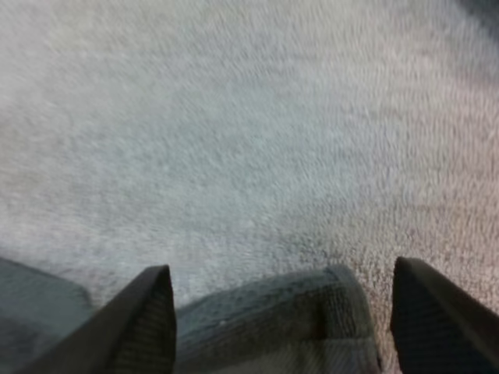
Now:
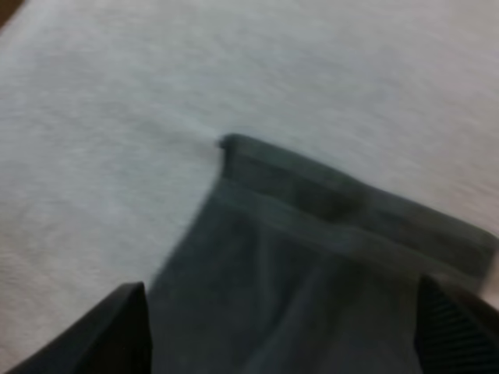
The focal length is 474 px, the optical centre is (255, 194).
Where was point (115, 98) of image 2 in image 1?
out of view
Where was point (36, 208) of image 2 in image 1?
out of view
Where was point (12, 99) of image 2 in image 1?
out of view
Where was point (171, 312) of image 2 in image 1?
out of view
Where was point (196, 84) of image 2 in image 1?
out of view
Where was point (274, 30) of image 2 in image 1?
out of view
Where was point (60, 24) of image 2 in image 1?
out of view
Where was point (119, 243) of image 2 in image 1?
out of view
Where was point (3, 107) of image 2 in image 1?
out of view
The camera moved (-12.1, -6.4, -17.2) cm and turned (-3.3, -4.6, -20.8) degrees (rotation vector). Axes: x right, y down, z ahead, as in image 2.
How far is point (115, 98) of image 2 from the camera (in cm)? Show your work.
In image 1: out of view, so can't triangulate
Estimated depth ~ 52.9 cm
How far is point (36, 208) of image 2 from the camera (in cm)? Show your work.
In image 1: out of view, so can't triangulate
Estimated depth ~ 50.8 cm
